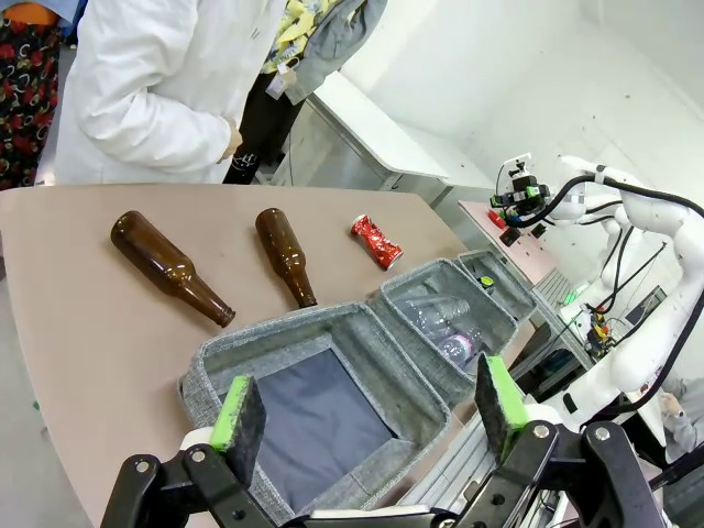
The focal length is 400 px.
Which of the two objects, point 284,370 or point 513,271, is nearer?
point 284,370

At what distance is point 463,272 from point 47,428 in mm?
786

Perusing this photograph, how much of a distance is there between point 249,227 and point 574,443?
63.5cm

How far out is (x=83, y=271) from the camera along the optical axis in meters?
0.410

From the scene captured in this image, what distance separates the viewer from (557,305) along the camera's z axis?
6.889 feet

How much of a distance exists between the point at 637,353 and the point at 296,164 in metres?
2.232

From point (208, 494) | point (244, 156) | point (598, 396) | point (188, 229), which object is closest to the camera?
point (208, 494)

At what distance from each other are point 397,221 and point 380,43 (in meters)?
1.640

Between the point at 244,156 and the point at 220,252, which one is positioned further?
the point at 244,156

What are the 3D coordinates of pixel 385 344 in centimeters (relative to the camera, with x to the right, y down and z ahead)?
(4.7, 10.5, 55.4)

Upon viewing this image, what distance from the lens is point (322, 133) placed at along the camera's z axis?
7.836 ft

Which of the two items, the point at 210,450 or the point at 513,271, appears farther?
the point at 513,271

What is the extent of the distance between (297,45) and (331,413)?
123.2 cm

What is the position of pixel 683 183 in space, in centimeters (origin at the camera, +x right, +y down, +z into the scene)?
(317.3, -83.2, 280.3)

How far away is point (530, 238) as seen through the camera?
9.058 ft

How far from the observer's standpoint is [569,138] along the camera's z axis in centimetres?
339.6

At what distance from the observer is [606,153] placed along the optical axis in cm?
322.3

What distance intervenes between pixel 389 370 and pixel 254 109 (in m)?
1.201

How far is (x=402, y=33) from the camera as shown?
2028 mm

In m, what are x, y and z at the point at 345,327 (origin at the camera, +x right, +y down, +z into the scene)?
(-0.009, 0.084, 0.580)

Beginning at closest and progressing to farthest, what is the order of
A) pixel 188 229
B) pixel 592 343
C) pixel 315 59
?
pixel 188 229 → pixel 315 59 → pixel 592 343

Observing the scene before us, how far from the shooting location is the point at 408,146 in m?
1.913

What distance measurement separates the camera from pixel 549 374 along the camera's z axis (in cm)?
213.1
